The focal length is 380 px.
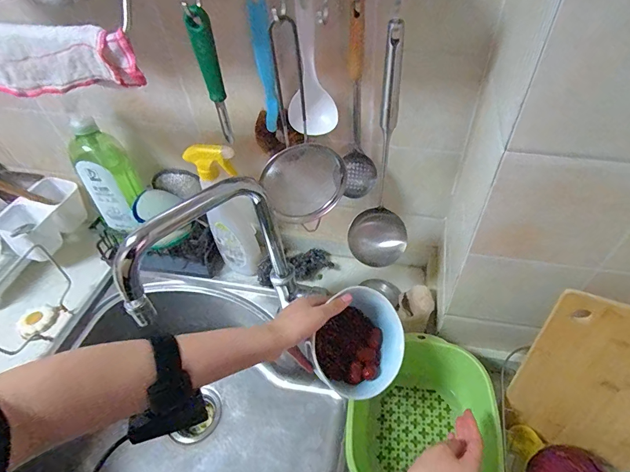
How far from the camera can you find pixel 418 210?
68.3cm

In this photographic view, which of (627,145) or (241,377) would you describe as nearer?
(627,145)

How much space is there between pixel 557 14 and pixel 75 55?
475mm

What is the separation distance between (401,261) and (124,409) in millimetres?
546

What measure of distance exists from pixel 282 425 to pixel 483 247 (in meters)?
0.584

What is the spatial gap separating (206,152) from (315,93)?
19.6cm

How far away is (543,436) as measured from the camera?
0.526 meters

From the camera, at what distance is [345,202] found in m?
0.776

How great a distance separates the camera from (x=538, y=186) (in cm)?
35.4

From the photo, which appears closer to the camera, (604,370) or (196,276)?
(604,370)

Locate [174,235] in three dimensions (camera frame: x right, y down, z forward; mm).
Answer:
(-252, -1, 712)

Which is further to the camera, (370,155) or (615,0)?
(370,155)

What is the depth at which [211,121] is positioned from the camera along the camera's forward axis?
69.6cm

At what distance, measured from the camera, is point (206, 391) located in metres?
0.846

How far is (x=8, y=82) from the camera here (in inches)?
18.92

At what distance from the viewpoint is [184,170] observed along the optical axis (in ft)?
2.491

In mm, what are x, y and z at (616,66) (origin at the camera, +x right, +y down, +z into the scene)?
(228, -128, 263)

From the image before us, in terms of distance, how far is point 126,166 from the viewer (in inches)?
28.52

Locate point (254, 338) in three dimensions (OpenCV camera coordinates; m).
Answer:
(-0.061, 0.106, 0.398)

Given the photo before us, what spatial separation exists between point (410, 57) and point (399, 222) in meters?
0.234

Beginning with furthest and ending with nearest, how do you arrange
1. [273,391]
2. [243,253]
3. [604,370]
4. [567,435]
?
[273,391] > [243,253] > [567,435] > [604,370]

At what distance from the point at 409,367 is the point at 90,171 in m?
0.635

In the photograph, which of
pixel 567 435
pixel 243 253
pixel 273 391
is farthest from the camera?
pixel 273 391
